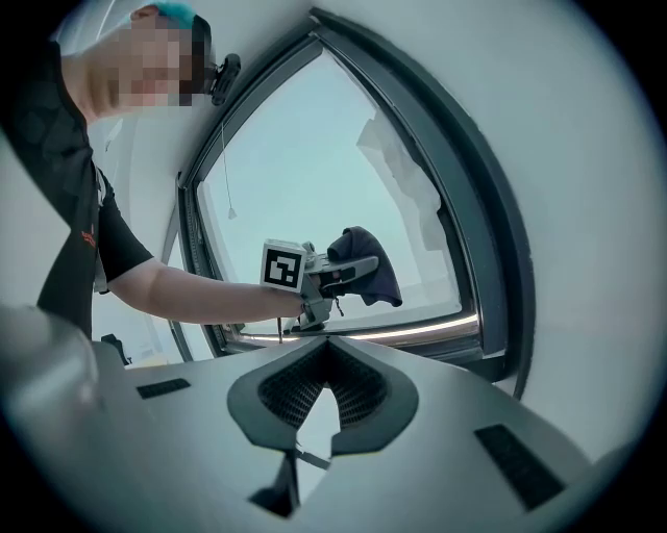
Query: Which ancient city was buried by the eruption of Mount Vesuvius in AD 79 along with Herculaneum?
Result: Pompeii
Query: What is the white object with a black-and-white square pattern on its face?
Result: It is a cube-shaped marker, attached to a hand-held gripper.
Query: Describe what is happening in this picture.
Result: A person with a blurred face and a device strapped to the head holds a dark cloth in a gripper in front of a large window, seen through a fisheye camera above another gripper.
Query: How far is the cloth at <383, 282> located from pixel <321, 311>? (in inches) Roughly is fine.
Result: Approximately 5 inches.
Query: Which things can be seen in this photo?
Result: A person, a head-mounted device, a dark-framed window, a dark cloth, a hand-held gripper with a patterned marker, a hanging cord and the jaws of a gripper are in view.
